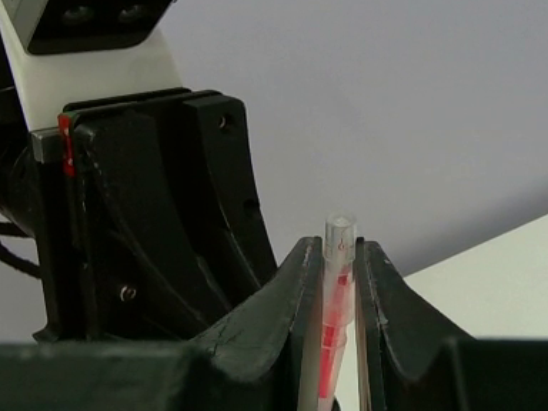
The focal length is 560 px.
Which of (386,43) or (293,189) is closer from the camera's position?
(386,43)

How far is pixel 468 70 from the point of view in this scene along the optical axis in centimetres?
68.3

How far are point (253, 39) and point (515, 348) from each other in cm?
62.6

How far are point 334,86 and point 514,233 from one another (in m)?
0.337

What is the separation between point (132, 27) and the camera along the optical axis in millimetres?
188

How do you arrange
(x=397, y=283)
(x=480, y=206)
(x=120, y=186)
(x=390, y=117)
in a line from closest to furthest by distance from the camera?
(x=397, y=283) → (x=120, y=186) → (x=390, y=117) → (x=480, y=206)

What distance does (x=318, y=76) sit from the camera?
0.658m

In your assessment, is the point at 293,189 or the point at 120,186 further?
the point at 293,189

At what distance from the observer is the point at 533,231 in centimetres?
75.3

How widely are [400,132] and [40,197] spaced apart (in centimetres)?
57.4

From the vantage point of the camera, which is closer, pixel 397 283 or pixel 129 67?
pixel 397 283

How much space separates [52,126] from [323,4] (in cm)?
49.1

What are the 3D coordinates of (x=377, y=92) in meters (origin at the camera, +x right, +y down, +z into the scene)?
(0.128, -0.140, 0.677)

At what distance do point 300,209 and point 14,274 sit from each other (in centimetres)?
35.3

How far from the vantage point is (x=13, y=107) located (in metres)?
0.237

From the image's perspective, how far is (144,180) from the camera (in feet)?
0.602

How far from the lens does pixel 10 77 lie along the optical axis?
0.235 meters

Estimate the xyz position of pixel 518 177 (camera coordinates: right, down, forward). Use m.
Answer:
(0.350, -0.039, 0.770)

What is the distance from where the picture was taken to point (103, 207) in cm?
18.7

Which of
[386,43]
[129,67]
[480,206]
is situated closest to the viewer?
[129,67]

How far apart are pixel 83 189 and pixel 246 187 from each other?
5.6 centimetres

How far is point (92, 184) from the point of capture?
18.2cm

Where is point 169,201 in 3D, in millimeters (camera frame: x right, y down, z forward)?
(-34, -1, 188)
